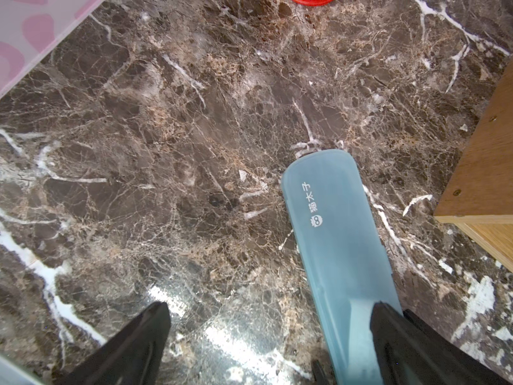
Q1. How far is the teal case at column 345, row 261 laterally from where the fingertips are?
(a) left by 6.9 centimeters
(b) right by 6.9 centimeters
A1. b

Q2. Would the teal case at column 345, row 261 remain out ahead of the end effector after it moves 20 centimeters forward?
(a) Yes
(b) No
A2. b

